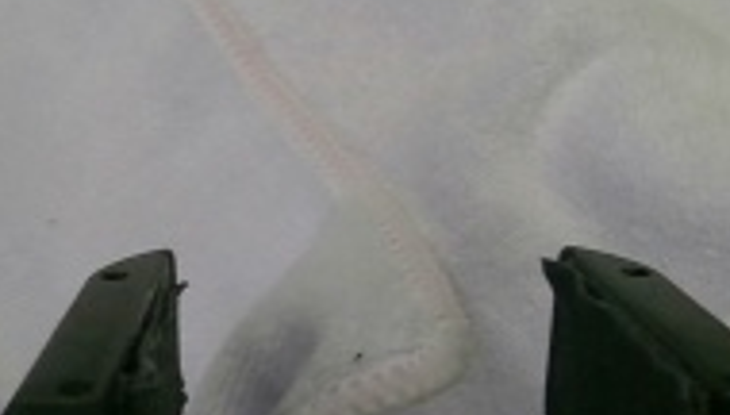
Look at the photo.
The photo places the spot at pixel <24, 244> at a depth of 180 mm.
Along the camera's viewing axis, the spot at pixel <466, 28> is 210 mm out.
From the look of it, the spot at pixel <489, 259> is 176 mm from the camera.
